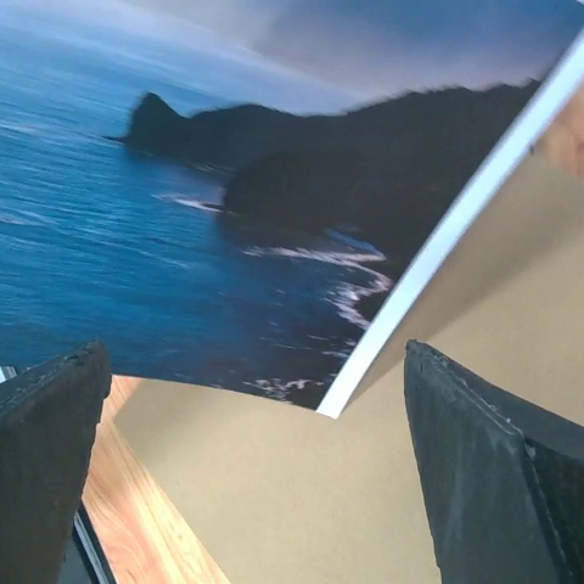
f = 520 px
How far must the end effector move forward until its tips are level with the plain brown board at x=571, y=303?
13.8 cm
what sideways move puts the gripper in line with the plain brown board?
21.0 cm right
